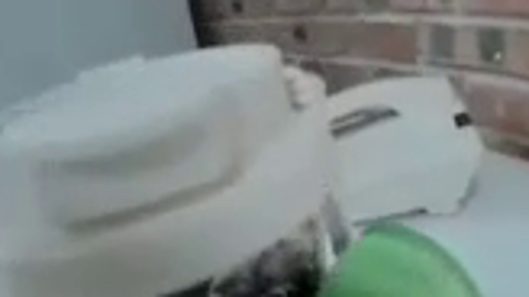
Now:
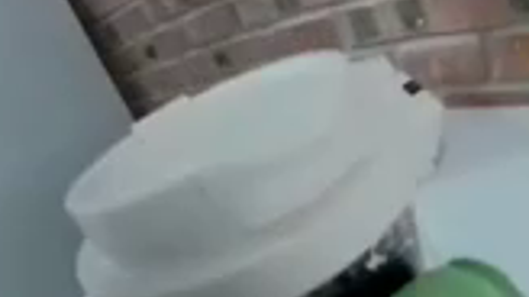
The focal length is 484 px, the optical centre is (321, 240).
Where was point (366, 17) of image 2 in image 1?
[446, 35]
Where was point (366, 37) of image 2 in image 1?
[440, 55]
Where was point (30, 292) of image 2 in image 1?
hidden
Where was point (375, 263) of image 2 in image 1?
moved
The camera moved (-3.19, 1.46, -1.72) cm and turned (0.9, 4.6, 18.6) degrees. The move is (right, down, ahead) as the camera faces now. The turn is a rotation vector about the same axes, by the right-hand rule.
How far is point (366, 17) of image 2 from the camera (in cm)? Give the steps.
In image 1: (446, 35)
Lens distortion: too large to triangulate
Depth by eye: about 53.4 cm
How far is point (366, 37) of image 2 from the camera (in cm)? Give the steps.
In image 1: (440, 55)
Lens distortion: too large to triangulate
Depth by eye: about 55.1 cm
